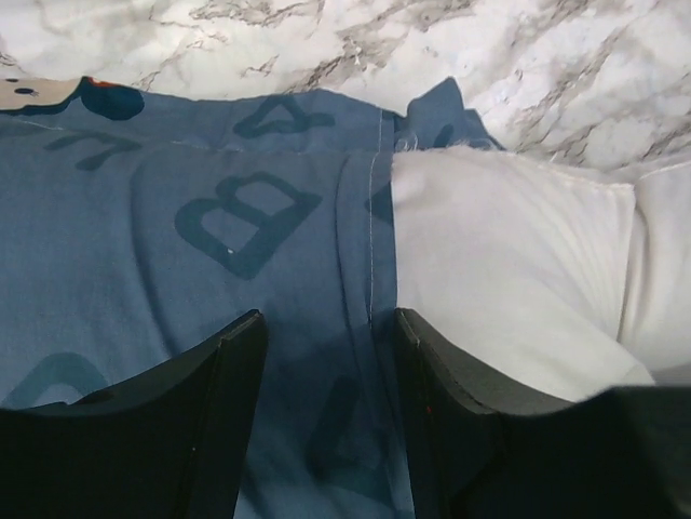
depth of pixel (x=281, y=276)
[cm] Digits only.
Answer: 14.3
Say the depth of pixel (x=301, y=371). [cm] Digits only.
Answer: 13.6
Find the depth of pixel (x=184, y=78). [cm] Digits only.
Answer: 33.7
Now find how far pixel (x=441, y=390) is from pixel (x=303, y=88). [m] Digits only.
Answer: 0.321
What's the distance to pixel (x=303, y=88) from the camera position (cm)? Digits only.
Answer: 34.6
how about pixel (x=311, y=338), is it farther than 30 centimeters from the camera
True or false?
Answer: false
